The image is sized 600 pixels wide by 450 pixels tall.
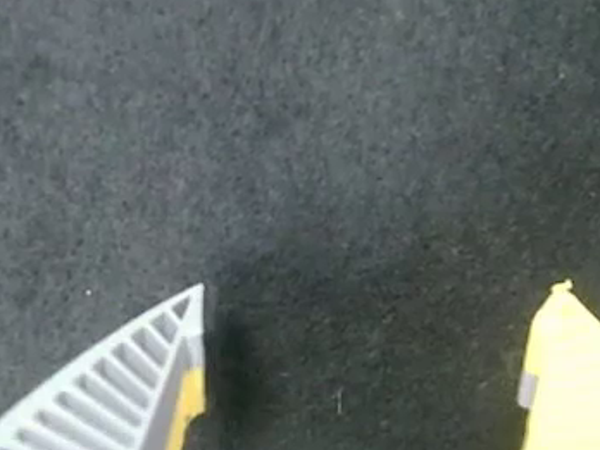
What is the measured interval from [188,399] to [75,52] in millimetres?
59

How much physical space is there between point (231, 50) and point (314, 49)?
0.046ft

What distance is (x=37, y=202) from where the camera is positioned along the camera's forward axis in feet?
0.42

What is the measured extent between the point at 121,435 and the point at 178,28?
6.8 cm

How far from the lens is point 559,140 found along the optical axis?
5.49 inches

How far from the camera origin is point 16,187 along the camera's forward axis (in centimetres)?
12.8

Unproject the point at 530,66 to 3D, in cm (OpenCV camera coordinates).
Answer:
(4.0, -2.8, 13.7)

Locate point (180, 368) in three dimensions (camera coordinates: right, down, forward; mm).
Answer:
(-17, 20, 109)

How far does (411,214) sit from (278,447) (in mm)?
46

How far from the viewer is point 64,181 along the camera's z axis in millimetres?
129

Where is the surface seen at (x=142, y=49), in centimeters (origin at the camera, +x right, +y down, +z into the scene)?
(-2.6, -2.9, 12.9)

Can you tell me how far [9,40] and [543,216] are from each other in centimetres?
9.6

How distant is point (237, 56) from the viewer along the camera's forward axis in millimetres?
131

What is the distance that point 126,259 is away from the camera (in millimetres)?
131

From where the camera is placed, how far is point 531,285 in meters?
0.14

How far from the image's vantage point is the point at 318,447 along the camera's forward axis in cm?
13.9

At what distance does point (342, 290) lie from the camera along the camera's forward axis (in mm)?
137
